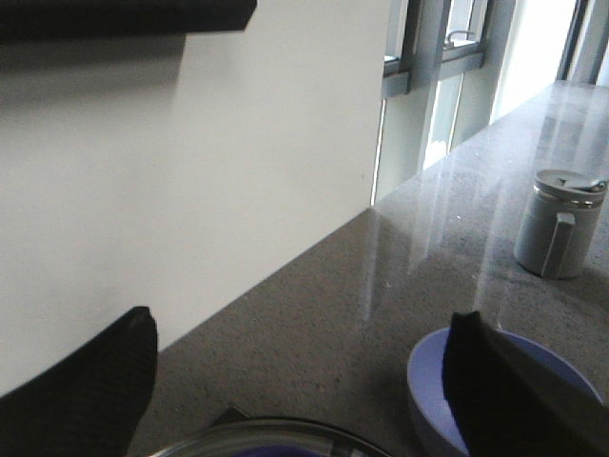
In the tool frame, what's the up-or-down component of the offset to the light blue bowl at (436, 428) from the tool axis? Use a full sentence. In the tool frame, the light blue bowl's up/down displacement from the approach line is 18.9 cm down.
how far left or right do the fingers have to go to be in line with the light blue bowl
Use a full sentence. To line the gripper up with the light blue bowl, it needs to move 9.5 cm right.
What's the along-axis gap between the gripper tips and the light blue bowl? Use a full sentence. The fingertips would draw even with the light blue bowl after a forward move of 15.8 cm.
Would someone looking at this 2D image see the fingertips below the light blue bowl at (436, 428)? No.
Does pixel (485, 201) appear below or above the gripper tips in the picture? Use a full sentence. Pixel (485, 201) appears above the gripper tips in the picture.
